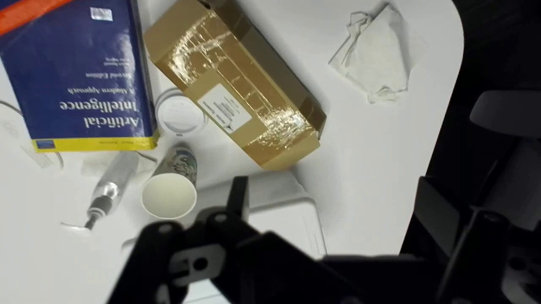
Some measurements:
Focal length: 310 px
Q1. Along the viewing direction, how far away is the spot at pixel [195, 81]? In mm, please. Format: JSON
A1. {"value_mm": 460}

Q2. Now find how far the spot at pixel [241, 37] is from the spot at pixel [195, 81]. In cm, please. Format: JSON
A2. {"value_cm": 9.4}

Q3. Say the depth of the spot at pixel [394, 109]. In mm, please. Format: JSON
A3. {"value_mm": 571}

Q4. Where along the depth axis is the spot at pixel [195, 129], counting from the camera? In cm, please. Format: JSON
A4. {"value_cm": 53.4}

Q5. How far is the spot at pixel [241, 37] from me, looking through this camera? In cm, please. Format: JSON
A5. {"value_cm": 43.3}

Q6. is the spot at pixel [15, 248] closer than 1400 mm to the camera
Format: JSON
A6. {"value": true}

